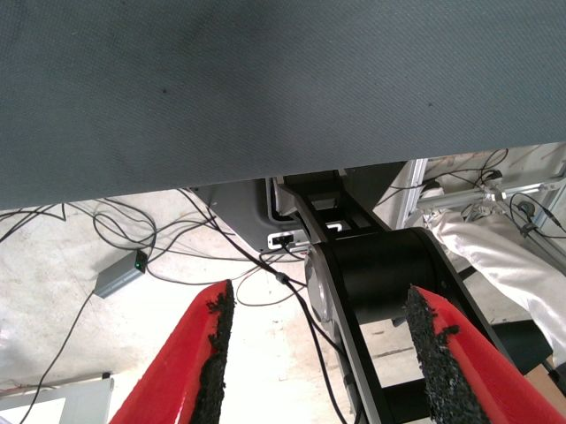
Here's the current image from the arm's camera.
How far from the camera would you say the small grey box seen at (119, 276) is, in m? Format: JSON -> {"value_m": 1.309}
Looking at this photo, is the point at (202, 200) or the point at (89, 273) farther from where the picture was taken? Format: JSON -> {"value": "point at (89, 273)"}
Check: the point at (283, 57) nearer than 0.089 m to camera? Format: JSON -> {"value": false}
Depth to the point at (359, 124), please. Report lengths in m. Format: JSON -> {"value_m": 0.143}
